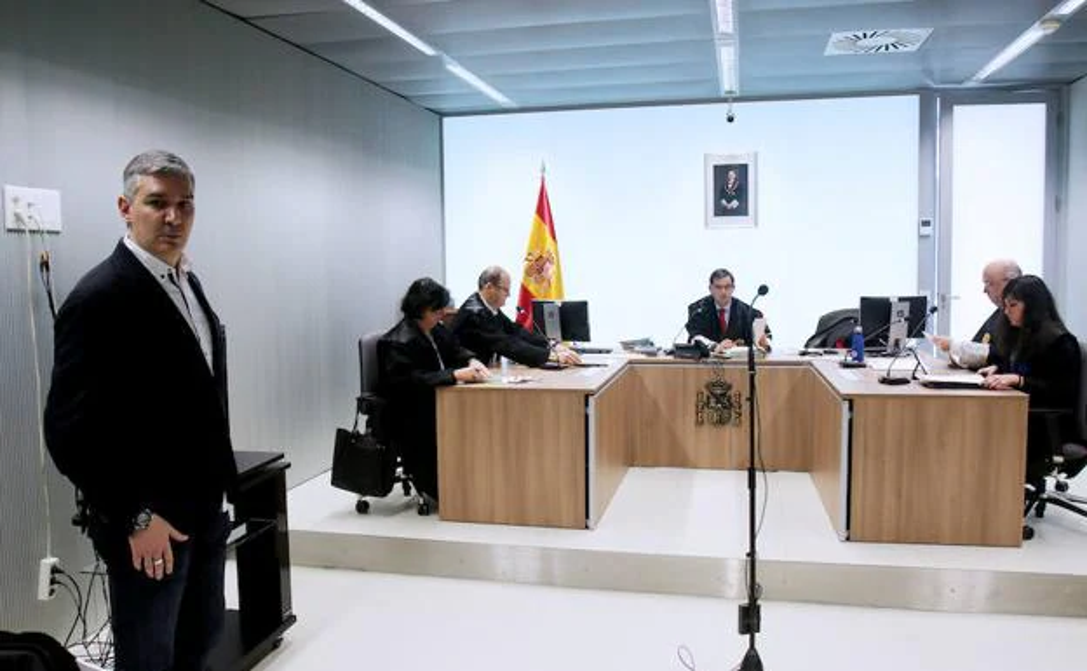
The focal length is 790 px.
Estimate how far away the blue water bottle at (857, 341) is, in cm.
449.0
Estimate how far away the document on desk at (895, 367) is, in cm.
438.3
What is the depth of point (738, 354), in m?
4.84
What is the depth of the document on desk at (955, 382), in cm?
346.1
